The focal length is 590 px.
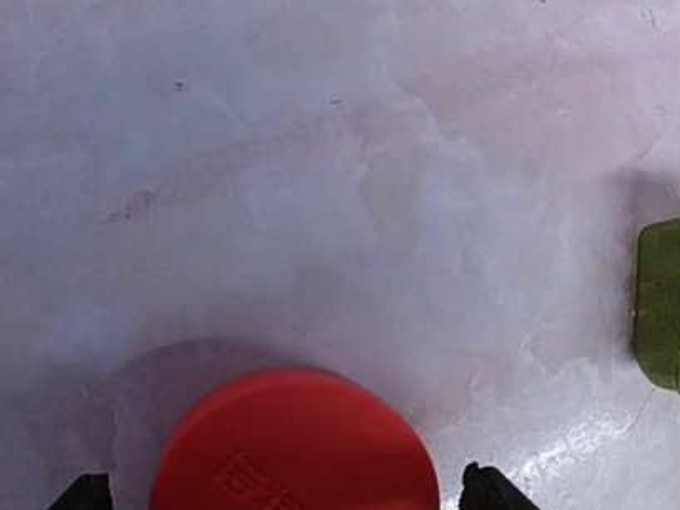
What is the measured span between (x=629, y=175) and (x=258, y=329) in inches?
3.74

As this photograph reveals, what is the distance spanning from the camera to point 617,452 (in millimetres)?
126

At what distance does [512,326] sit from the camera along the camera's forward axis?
0.123 m

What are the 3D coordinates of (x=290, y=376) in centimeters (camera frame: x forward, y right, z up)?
(10.1, -0.8, -2.1)

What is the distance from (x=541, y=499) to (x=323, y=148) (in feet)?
0.302

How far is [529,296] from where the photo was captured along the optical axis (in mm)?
124

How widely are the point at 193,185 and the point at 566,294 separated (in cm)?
8.4

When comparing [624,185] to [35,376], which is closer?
[35,376]

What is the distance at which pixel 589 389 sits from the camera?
0.411 ft

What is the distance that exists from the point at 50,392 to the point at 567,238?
0.115 m

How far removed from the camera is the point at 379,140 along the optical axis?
0.394 feet

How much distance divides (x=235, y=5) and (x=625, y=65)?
0.099 meters

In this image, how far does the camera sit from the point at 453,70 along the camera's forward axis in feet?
0.409

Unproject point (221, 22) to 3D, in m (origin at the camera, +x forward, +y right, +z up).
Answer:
(0.116, -0.024, 0.049)

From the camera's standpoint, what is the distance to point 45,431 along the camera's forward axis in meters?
0.103

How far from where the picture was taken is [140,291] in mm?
109

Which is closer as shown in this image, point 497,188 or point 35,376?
point 35,376

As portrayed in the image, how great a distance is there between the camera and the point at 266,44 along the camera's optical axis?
0.117 meters

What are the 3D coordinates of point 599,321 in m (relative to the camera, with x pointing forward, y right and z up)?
(0.127, 0.060, -0.016)

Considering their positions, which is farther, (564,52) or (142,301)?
(564,52)

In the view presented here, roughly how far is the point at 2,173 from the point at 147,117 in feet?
0.107
